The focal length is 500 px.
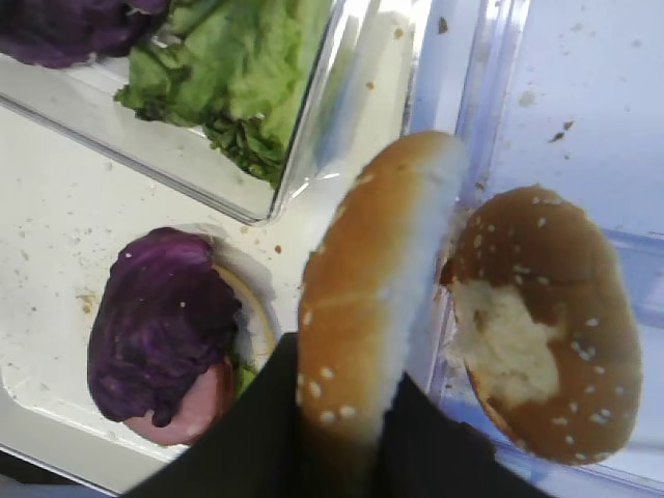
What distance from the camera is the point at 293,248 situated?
0.240 metres

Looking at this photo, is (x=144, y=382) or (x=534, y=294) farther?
(x=144, y=382)

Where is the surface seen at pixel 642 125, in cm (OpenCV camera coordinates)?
(11.0, -3.9, 18.3)

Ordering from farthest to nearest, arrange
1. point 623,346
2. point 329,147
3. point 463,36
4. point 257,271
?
1. point 257,271
2. point 329,147
3. point 463,36
4. point 623,346

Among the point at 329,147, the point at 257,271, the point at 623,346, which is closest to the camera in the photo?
the point at 623,346

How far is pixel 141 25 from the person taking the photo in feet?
0.696

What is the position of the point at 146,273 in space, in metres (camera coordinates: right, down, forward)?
(-0.090, 0.019, 0.244)

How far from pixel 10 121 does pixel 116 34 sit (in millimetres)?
100

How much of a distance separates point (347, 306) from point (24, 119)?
263 millimetres

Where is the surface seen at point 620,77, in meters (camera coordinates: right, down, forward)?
(0.101, -0.055, 0.181)

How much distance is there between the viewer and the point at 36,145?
0.270m

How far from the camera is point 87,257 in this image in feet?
0.925

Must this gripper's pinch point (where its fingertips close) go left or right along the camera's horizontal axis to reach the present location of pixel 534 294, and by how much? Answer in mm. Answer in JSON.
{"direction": "right", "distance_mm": 56}

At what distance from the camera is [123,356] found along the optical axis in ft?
0.737

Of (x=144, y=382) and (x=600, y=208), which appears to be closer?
(x=600, y=208)

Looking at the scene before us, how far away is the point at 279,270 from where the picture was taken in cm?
24.6

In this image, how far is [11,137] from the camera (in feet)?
0.900

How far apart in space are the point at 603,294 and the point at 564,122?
0.083 metres

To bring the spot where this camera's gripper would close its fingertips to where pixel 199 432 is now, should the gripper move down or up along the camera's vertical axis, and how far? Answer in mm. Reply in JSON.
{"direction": "down", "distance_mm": 59}

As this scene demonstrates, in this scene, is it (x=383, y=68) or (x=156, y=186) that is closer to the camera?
(x=383, y=68)

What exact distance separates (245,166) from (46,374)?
0.214m

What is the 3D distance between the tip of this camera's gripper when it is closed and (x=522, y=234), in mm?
69

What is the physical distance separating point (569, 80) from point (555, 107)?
1.0 centimetres

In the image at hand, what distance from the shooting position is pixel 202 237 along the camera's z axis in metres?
0.253

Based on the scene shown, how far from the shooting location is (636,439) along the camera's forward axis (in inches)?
8.56

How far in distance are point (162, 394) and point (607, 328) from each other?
0.187 metres

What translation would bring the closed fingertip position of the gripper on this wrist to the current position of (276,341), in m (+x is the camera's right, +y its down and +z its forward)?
(-0.030, 0.022, 0.139)
